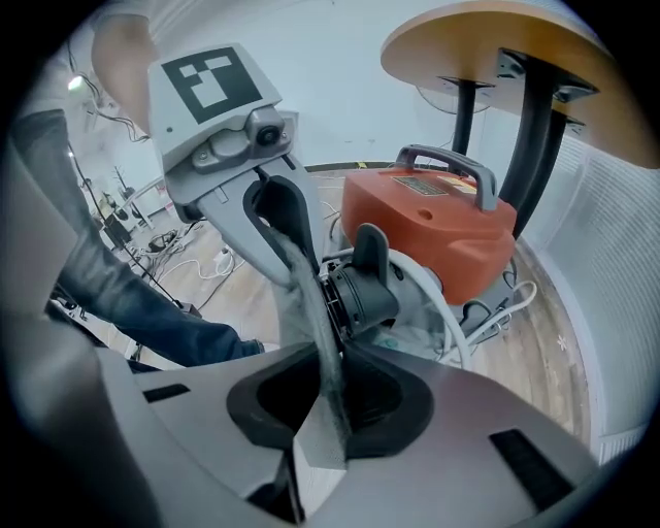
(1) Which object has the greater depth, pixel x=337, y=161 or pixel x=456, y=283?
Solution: pixel x=337, y=161
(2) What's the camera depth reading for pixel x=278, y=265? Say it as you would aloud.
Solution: twelve centimetres
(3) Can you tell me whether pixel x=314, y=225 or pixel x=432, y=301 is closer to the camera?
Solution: pixel x=432, y=301
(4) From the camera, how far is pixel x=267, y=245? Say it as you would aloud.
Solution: eleven centimetres
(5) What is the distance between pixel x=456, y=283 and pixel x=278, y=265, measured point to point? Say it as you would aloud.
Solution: fifteen centimetres
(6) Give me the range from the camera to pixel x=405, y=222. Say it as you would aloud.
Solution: eleven centimetres
